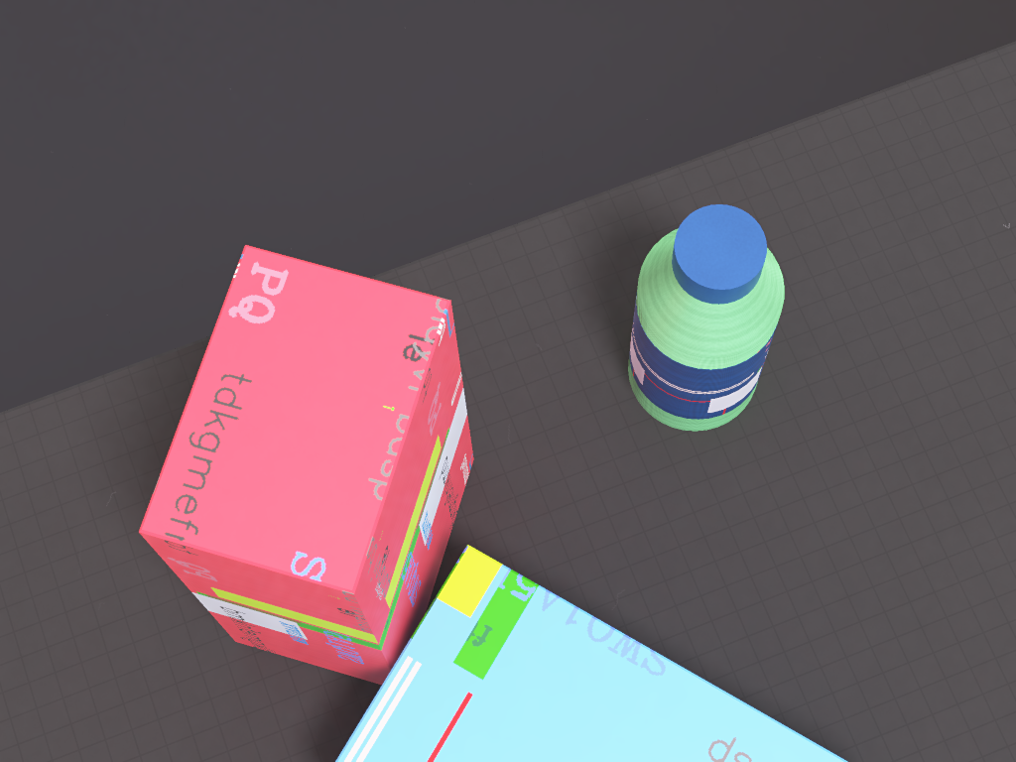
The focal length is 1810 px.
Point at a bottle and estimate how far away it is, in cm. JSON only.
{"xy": [704, 318], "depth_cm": 60.1}
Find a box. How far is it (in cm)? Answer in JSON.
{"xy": [317, 464], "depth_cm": 51.6}
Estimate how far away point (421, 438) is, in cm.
54.7
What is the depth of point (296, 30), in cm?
152.3
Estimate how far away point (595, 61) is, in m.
1.508
